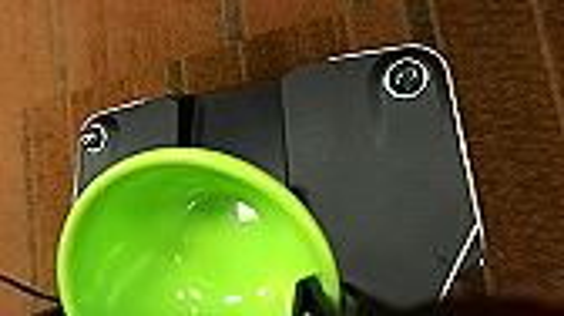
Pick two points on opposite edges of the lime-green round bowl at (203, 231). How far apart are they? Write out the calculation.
Actual size ≈ 10.9 cm
Opposite edges: (65, 231), (320, 231)
Size in the image = 320 - 65 = 255 px
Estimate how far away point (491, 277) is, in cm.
60.4
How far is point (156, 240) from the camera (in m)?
0.153
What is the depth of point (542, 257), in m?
0.584
